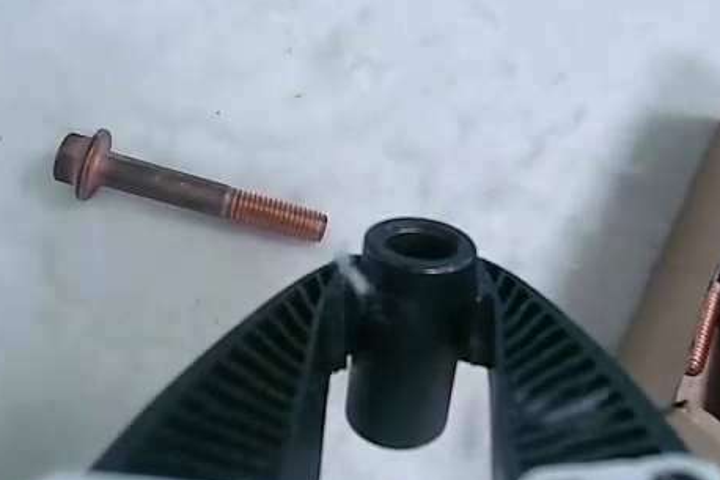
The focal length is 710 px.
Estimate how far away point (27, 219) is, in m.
0.194
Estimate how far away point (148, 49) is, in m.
0.231
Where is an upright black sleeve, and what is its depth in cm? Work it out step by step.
Location: (409, 347)
Edges: (414, 219), (423, 443)
Apparent size = sqrt((423 - 414)**2 + (443 - 219)**2) = 224 px
Physical size ~ 4.2 cm
Distance from the camera = focal length * physical size / apparent size = 710 * 4.2 / 224 = 13.3 cm
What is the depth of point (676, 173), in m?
0.258
